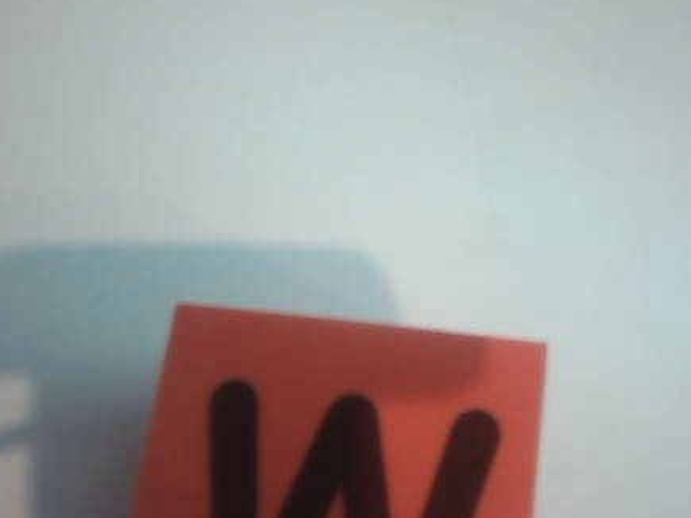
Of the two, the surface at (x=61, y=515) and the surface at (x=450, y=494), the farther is the surface at (x=61, y=515).
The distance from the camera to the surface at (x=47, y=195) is 15 centimetres.
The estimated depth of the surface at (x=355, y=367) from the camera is 10 centimetres.
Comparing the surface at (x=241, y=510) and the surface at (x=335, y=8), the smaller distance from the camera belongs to the surface at (x=241, y=510).
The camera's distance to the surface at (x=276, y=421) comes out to 9 centimetres.
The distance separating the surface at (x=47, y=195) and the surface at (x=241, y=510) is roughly 9 centimetres.
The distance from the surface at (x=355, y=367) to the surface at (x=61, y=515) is 7 centimetres.
